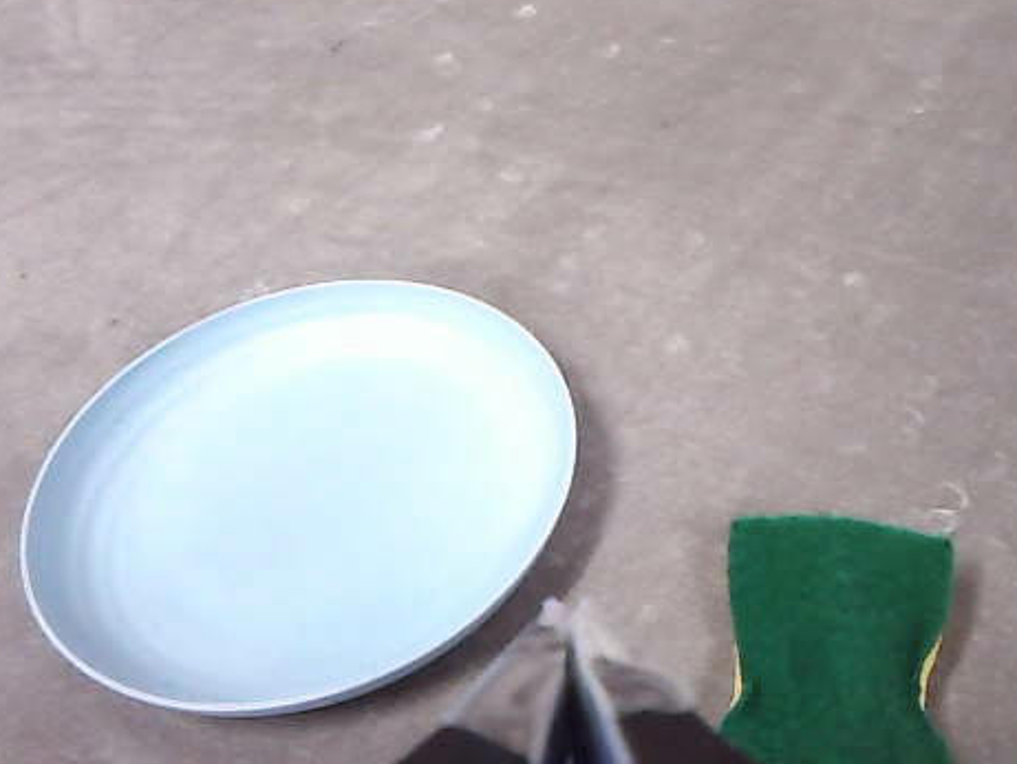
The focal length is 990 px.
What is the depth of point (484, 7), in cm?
64.3
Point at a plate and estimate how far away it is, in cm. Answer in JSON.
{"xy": [316, 484], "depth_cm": 38.3}
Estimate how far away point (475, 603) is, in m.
0.337
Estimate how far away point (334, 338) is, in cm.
43.0
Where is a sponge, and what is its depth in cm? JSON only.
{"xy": [841, 601], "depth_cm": 28.8}
